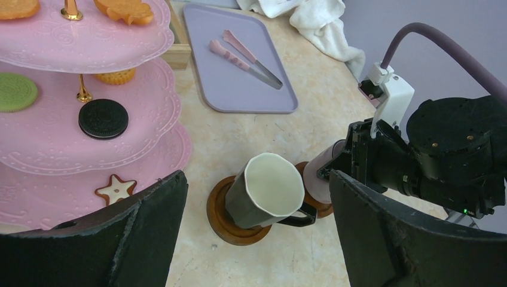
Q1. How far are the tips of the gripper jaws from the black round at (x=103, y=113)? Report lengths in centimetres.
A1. 20.3 cm.

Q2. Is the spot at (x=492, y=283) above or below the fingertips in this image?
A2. Below.

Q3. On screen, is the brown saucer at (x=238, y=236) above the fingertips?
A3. No.

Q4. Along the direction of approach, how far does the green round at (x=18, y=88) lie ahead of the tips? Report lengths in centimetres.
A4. 12.0 cm.

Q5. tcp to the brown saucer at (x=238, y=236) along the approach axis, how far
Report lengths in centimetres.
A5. 5.8 cm.

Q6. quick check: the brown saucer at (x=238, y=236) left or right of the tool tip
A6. Left.

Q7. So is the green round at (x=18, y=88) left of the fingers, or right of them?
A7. Left.

